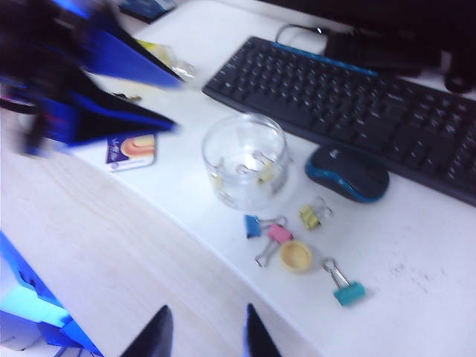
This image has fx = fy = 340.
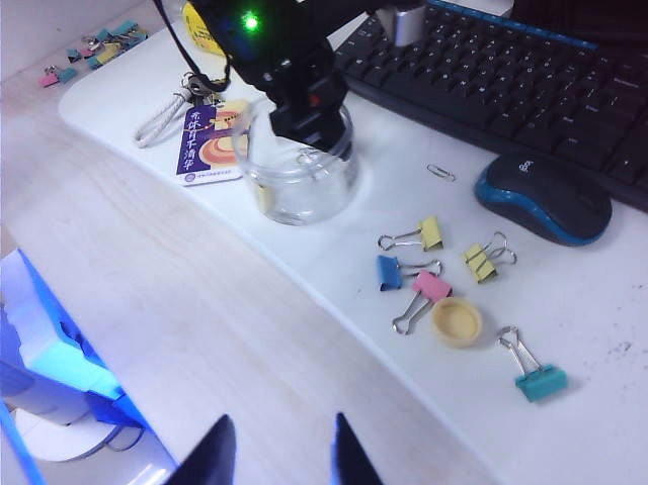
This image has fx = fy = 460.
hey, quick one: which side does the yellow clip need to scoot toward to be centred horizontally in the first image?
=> left
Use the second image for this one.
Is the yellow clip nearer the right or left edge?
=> right
